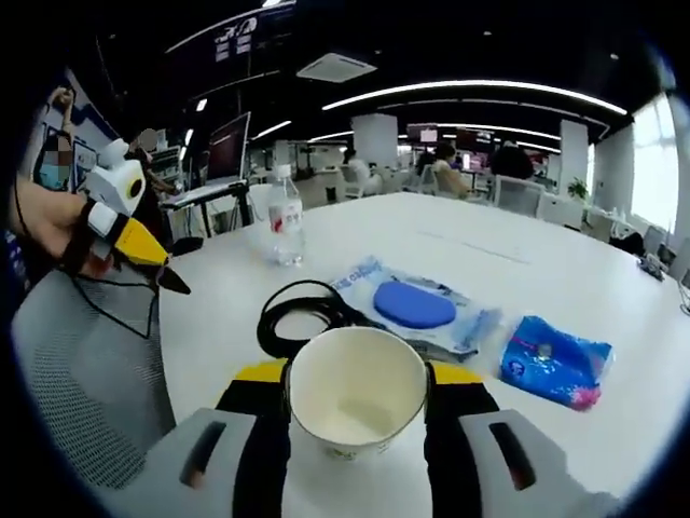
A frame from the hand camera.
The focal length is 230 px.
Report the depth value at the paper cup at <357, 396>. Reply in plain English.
The paper cup at <357, 396> lies at roughly 3.9 inches from the camera.

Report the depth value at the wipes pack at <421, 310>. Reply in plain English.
The wipes pack at <421, 310> lies at roughly 10.0 inches from the camera.

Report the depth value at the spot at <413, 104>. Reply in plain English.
The spot at <413, 104> lies at roughly 182.8 inches from the camera.

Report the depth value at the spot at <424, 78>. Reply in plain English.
The spot at <424, 78> lies at roughly 120.5 inches from the camera.

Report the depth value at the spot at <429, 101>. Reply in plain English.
The spot at <429, 101> lies at roughly 170.4 inches from the camera.

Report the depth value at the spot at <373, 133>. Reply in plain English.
The spot at <373, 133> lies at roughly 202.5 inches from the camera.

